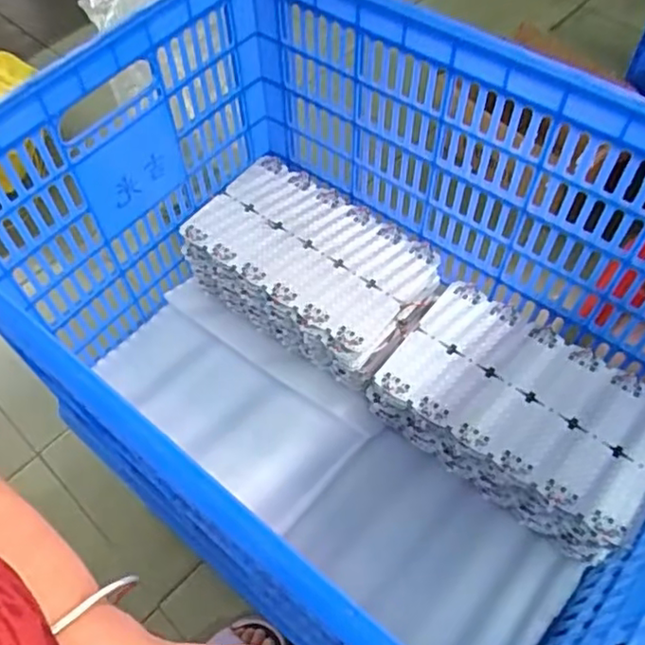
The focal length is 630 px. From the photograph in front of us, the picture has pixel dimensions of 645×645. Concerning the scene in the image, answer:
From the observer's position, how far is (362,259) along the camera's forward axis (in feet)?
2.719

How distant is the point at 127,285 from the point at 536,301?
1.735 feet

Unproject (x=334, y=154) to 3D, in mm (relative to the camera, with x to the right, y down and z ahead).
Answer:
(14, -224, 848)

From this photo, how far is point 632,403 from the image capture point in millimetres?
725

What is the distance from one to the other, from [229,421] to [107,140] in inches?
15.38

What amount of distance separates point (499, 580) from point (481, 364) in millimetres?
241

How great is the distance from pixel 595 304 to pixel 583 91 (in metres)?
0.266

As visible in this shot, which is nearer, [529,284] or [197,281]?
[529,284]

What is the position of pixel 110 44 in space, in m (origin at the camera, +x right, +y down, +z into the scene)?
(-0.216, -0.282, 0.631)

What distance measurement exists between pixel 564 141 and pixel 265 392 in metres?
0.471

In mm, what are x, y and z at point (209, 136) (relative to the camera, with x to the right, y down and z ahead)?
(-151, -246, 831)

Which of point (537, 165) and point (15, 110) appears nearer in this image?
point (15, 110)

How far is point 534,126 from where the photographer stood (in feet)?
2.020

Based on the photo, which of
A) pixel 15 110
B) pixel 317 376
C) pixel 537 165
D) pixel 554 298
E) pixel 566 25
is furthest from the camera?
pixel 566 25

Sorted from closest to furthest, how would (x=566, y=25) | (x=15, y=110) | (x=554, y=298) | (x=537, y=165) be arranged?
(x=15, y=110), (x=537, y=165), (x=554, y=298), (x=566, y=25)

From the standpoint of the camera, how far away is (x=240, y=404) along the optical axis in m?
0.857

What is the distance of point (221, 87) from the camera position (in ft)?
2.632

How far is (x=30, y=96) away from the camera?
0.589m

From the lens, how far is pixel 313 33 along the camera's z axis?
0.733m

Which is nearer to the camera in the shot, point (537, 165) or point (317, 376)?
point (537, 165)

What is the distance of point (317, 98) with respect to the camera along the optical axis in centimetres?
80.3

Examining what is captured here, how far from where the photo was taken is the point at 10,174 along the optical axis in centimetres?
61.3

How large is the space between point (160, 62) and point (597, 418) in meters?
0.625
